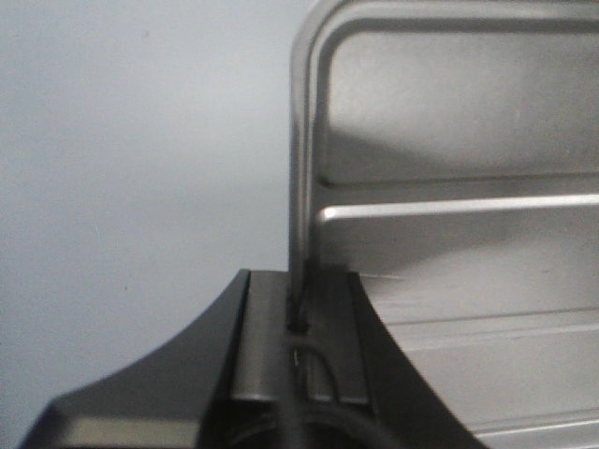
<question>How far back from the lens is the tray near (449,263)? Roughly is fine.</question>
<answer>Approximately 132 millimetres.</answer>
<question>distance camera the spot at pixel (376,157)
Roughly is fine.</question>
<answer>Approximately 115 millimetres.</answer>
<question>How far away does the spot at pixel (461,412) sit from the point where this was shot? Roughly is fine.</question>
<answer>Approximately 167 millimetres.</answer>
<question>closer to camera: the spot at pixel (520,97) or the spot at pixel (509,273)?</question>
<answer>The spot at pixel (520,97).</answer>
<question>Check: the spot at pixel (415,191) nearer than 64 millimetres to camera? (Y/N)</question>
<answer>N.</answer>
